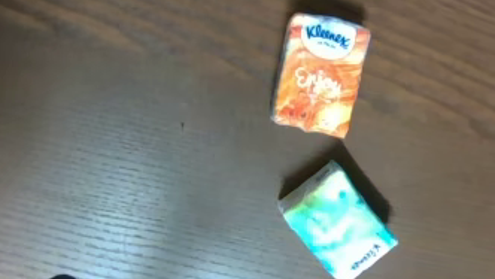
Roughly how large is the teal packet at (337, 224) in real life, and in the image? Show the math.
Physical size ~ 7.7 cm
Endpoints: (304, 182), (370, 266)
Size in the image = sqrt((370 - 304)**2 + (266 - 182)**2) = 107 px
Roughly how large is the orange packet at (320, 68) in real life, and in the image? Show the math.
Physical size ~ 7.5 cm
Endpoints: (306, 130), (332, 17)
Size in the image = sqrt((332 - 306)**2 + (130 - 17)**2) = 116 px
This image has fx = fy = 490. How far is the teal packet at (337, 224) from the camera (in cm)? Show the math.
Distance = focal length * physical size / size in the image = 490 * 7.7 / 107 = 35.3 cm
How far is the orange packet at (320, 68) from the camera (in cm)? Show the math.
Distance = focal length * physical size / size in the image = 490 * 7.5 / 116 = 31.7 cm
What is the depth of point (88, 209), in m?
0.331
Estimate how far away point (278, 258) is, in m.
0.364
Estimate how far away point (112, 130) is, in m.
0.324
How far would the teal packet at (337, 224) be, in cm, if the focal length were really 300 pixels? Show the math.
Distance = focal length * physical size / size in the image = 300 * 7.7 / 107 = 21.6 cm
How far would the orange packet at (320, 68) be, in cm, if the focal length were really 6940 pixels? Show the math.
Distance = focal length * physical size / size in the image = 6940 * 7.5 / 116 = 448.7 cm
